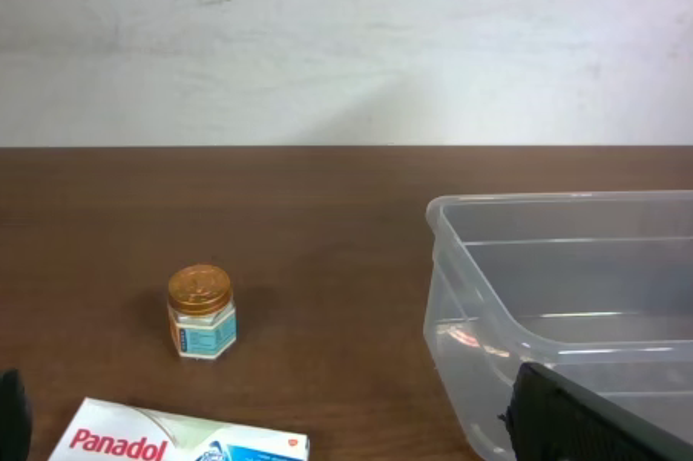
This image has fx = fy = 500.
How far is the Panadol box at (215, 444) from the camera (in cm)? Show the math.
Real size ≈ 12.3 cm
Endpoints: (57, 444), (308, 444)
Size in the image = 308 - 57 = 251 px
Depth = focal length * real size / size in the image = 500 * 12.3 / 251 = 24.5 cm
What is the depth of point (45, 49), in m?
0.565
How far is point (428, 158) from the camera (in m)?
0.603
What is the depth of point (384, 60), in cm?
58.3
